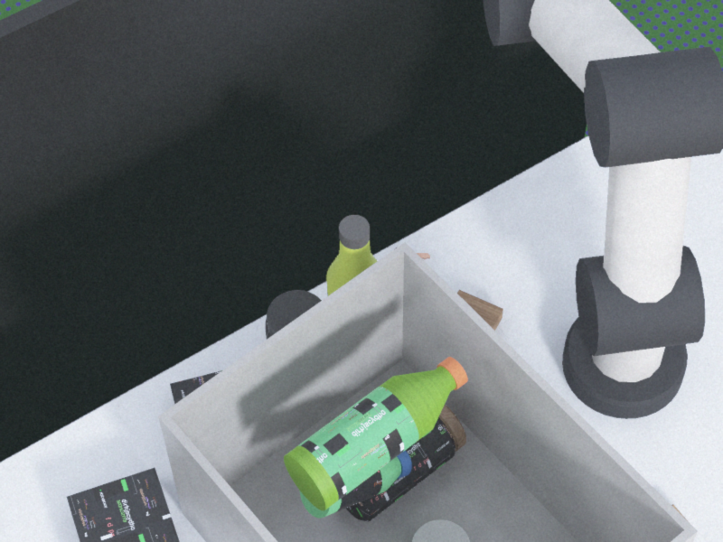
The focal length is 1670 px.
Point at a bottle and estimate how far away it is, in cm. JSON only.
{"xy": [371, 433], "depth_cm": 154.6}
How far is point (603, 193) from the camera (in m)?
1.942
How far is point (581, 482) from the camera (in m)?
1.611
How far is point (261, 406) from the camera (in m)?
1.663
